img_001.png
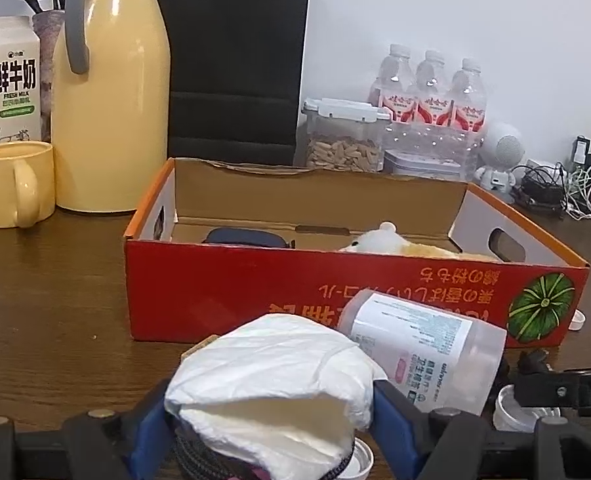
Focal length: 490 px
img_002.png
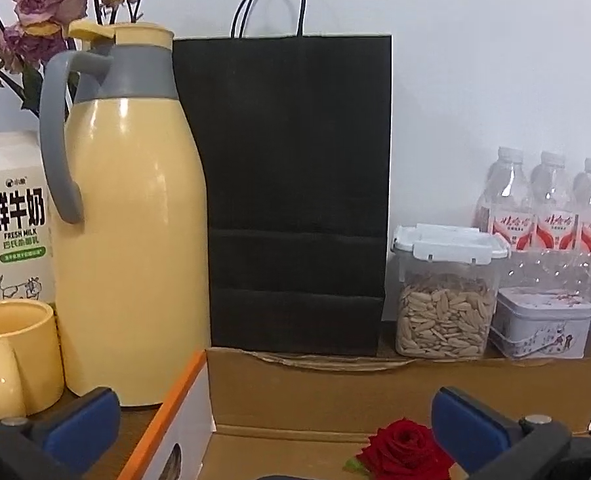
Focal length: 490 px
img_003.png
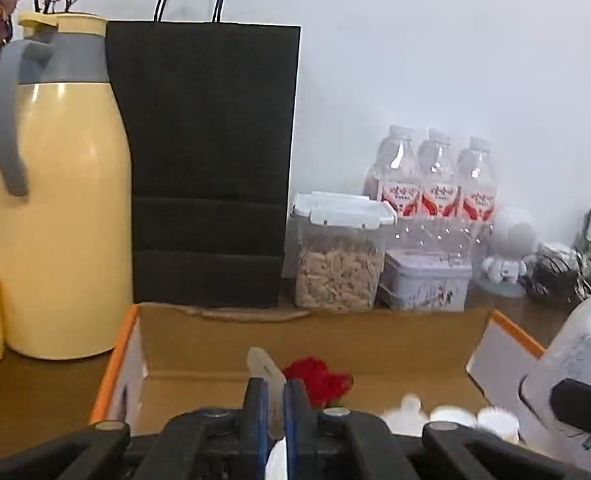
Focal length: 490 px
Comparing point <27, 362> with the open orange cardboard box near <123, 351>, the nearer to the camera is the open orange cardboard box near <123, 351>.
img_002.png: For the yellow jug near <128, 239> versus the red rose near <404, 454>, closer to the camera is the red rose.
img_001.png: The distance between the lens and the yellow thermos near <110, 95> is 18.5 inches.
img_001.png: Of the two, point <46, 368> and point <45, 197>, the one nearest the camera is point <46, 368>.
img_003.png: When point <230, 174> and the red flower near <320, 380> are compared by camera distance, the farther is point <230, 174>.
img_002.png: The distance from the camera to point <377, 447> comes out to 11.5 inches.
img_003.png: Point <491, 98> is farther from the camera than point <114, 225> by 10.1 inches.
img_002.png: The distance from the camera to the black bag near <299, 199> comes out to 19.0 inches.
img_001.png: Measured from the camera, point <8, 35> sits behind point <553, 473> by 16.9 inches.
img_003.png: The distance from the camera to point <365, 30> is 24.5 inches.
